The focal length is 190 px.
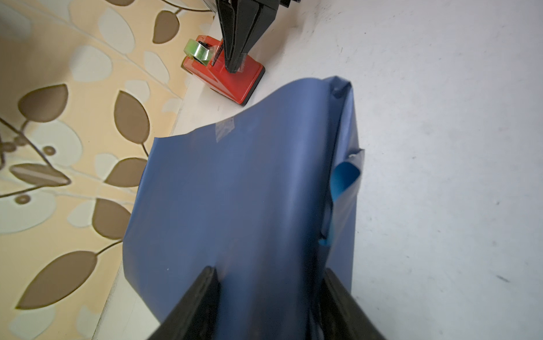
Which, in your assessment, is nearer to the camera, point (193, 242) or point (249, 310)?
point (249, 310)

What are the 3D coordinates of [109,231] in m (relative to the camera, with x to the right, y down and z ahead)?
(-0.363, 0.129, 0.426)

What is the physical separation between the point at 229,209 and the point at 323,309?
0.062 m

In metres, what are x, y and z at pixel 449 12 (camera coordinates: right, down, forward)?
(0.129, -0.107, 0.142)

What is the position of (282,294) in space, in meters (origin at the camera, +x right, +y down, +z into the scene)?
(0.004, 0.042, 0.070)

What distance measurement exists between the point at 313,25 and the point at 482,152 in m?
0.223

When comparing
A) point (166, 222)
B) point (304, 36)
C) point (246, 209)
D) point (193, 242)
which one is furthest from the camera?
point (304, 36)

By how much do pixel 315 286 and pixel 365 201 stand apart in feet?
0.265

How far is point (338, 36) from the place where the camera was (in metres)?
0.209

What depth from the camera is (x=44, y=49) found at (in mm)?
362

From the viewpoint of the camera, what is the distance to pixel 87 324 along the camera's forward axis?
397 mm

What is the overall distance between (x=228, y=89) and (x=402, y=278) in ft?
0.874

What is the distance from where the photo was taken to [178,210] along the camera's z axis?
145 mm

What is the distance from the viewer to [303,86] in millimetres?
99

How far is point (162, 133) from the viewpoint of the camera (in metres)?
0.510

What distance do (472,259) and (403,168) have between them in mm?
54

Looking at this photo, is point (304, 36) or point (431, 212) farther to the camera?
point (304, 36)

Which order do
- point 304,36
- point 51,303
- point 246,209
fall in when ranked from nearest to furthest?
point 246,209 → point 304,36 → point 51,303

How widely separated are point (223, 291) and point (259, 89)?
251 millimetres

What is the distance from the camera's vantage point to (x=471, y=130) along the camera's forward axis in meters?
0.111

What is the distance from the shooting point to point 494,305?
87 mm

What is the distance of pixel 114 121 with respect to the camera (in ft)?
1.432
